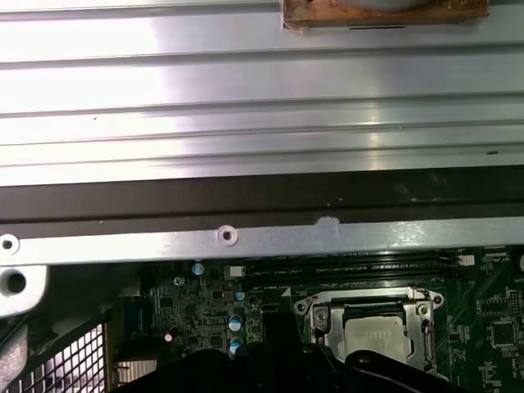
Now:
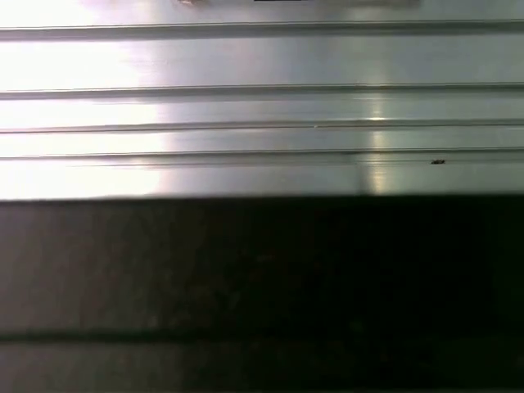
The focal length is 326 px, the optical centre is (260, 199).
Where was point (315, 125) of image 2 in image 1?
[399, 127]
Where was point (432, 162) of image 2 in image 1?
[488, 153]
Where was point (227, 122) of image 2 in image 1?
[330, 126]
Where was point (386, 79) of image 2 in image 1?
[452, 89]
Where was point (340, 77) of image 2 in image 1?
[417, 88]
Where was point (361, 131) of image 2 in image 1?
[434, 130]
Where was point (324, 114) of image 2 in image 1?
[406, 117]
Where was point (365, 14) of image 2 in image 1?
[435, 38]
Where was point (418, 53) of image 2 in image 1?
[477, 68]
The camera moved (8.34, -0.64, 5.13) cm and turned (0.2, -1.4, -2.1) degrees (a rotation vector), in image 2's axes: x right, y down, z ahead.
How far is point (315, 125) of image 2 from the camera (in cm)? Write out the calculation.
Match in image 1: (399, 127)
Lens distortion: small
Without the rotation = (399, 127) rotated by (-0.2, 1.4, 2.1) degrees = (411, 133)
Shift in x = 411 − 315 = 96 px
Pixels from centre = 411 − 260 = 151 px
Depth = (focal length × move right − pixels from centre × move ahead) ÷ shift = (326 × 8.34 − 151 × 5.13) ÷ 96 = (2718.84 − 774.63) ÷ 96 = 1944.21 ÷ 96 = 20.3 cm
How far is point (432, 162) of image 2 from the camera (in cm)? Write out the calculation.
Match in image 1: (488, 153)
Lens distortion: small
Without the rotation = (488, 153) rotated by (-0.2, 1.4, 2.1) degrees = (502, 162)
Shift in x = 502 − 432 = 70 px
Pixels from centre = 502 − 260 = 242 px
Depth = (focal length × move right − pixels from centre × move ahead) ÷ shift = (326 × 8.34 − 242 × 5.13) ÷ 70 = (2718.84 − 1241.46) ÷ 70 = 1477.38 ÷ 70 = 21.1 cm
